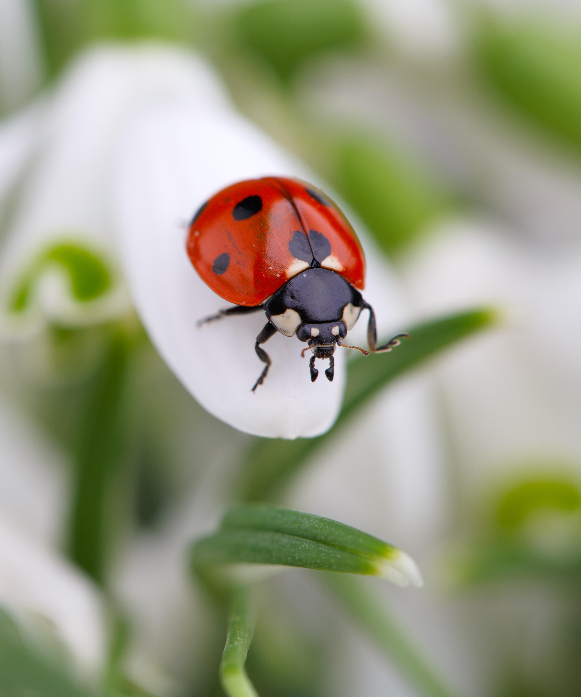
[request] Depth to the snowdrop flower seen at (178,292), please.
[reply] The depth is 4.3 cm.
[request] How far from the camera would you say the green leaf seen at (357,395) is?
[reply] The camera is 4.2 cm from the green leaf seen at (357,395).
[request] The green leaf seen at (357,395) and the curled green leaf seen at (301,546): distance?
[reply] The distance is about 0.8 cm.
